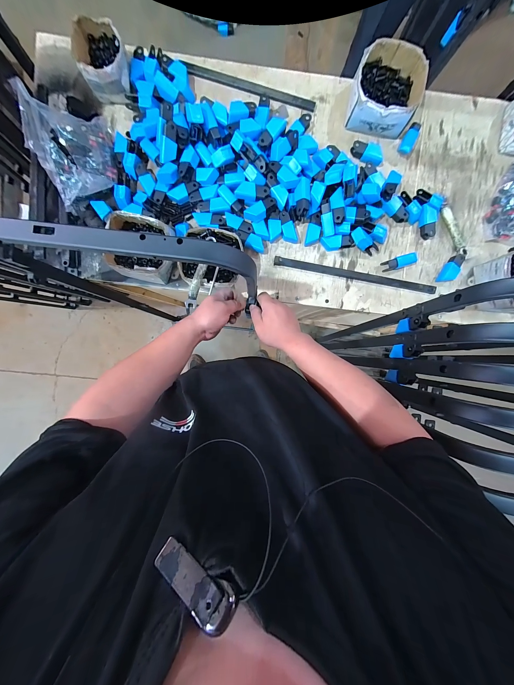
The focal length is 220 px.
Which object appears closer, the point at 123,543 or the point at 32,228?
the point at 123,543

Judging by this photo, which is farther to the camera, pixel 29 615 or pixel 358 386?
pixel 358 386

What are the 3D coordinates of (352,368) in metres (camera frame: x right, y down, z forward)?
(0.161, 0.043, 0.377)

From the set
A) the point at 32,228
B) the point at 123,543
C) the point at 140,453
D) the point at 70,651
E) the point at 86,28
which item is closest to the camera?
the point at 70,651

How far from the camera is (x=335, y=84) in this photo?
0.616 meters

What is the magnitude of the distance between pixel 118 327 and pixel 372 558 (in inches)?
60.89

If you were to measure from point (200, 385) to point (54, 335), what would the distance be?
1562 millimetres

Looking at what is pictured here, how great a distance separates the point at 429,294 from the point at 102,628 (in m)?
0.807

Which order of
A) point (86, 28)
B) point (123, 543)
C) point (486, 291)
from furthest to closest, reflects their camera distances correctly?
point (86, 28) → point (486, 291) → point (123, 543)

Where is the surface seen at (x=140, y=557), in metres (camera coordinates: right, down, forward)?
(-0.078, 0.143, 0.149)

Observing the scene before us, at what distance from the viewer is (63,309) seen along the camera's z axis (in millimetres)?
1344

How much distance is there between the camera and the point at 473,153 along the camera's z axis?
63.4 centimetres

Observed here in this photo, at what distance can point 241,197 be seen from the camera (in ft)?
1.918

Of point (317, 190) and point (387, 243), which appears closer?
point (317, 190)

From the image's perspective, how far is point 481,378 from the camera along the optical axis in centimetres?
36.3

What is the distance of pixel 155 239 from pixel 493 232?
873mm

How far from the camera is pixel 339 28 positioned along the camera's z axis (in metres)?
1.561

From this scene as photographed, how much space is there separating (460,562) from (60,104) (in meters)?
1.110

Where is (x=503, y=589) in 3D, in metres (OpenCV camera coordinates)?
(0.170, 0.170, 0.155)

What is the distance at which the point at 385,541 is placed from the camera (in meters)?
0.168

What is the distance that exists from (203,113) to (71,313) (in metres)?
1.354

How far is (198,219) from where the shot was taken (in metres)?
0.599

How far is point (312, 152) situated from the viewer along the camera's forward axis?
60.5 cm
